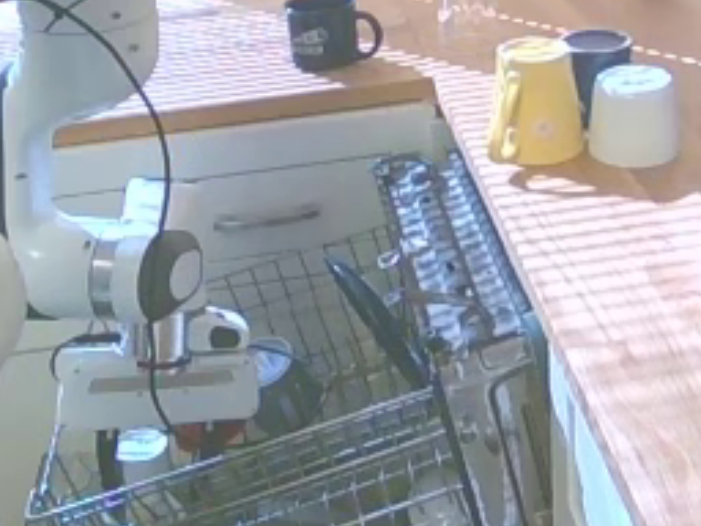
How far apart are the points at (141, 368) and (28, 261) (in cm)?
17.9
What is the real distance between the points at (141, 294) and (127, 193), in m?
0.135
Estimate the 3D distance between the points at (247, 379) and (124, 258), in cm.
22.7
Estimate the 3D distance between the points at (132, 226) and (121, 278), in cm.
5.4
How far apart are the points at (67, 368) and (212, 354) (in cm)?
13.9
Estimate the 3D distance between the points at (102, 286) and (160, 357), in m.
0.136
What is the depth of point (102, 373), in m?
1.068
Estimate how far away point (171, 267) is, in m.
0.976
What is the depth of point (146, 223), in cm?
99.7
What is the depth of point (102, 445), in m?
1.081
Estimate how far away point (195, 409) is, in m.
1.104
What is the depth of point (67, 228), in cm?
98.5
